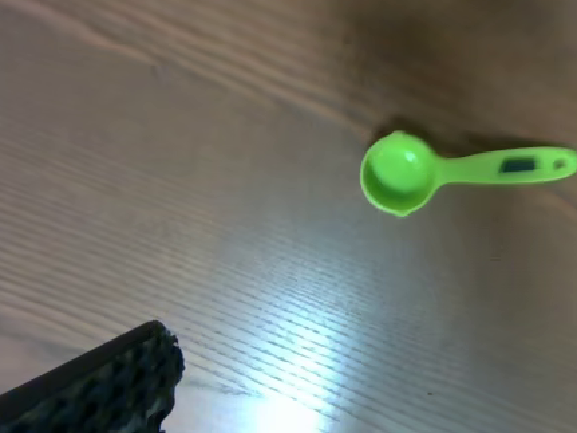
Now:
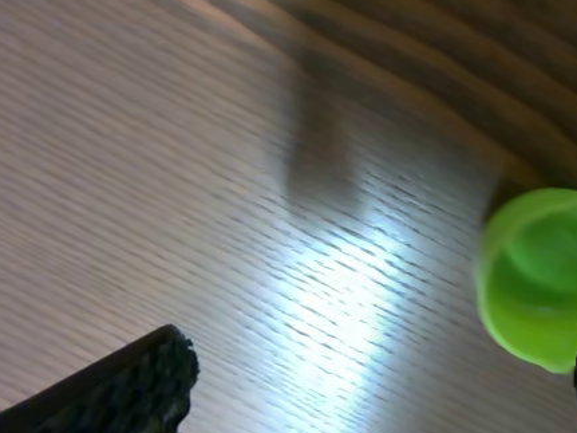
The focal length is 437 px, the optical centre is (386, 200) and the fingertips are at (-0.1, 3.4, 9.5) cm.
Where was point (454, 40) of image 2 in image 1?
[341, 87]
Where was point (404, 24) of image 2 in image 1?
[319, 83]
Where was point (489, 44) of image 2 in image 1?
[356, 87]
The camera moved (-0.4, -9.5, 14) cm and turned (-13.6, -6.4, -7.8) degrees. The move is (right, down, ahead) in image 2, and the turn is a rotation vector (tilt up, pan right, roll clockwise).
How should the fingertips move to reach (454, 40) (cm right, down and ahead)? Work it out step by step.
Same point in image 1: (341, 87)
Lens distortion: small
With the camera's turn undone = (341, 87) rotated by (13.6, 6.4, 7.8) degrees = (413, -35)
Disparity in y = -35 - 40 = -75 px
Pixels from centre = -35 - 200 = -235 px
Depth = (focal length · move down - pixels from centre · move ahead) / disparity = (437 · (-9.5) - (-235) · 14) / (-75) = (-4151.5 - (-3290)) / (-75) = -861.5 / (-75) = 11.5 cm
Right of the camera = (x - centre x) · depth / focal length = (454 - 386) · 11.5 / 437 = 1.8 cm
Down from the camera = (y - centre y) · depth / focal length = (40 - 200) · 11.5 / 437 = -4.2 cm
Offset = (right, down, depth) - fingertips = (1.8, -4.2, 11.5) - (-0.1, 3.4, 9.5) = (1.9, -7.6, 2.0) cm
Between the fingers? no
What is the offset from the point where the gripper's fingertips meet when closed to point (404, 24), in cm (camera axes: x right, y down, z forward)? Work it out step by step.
Same point in image 1: (319, 83)
Lens distortion: small
With the camera's turn undone = (319, 83) rotated by (13.6, 6.4, 7.8) degrees = (390, -42)
Disparity in y = -42 - 24 = -66 px
Pixels from centre = -42 - 200 = -242 px
Depth = (focal length · move down - pixels from centre · move ahead) / disparity = (437 · (-9.5) - (-242) · 14) / (-66) = (-4151.5 - (-3388)) / (-66) = -763.5 / (-66) = 11.6 cm
Right of the camera = (x - centre x) · depth / focal length = (404 - 386) · 11.6 / 437 = 0.5 cm
Down from the camera = (y - centre y) · depth / focal length = (24 - 200) · 11.6 / 437 = -4.7 cm
Offset = (right, down, depth) - fingertips = (0.5, -4.7, 11.6) - (-0.1, 3.4, 9.5) = (0.6, -8.1, 2.1) cm
Between the fingers? no
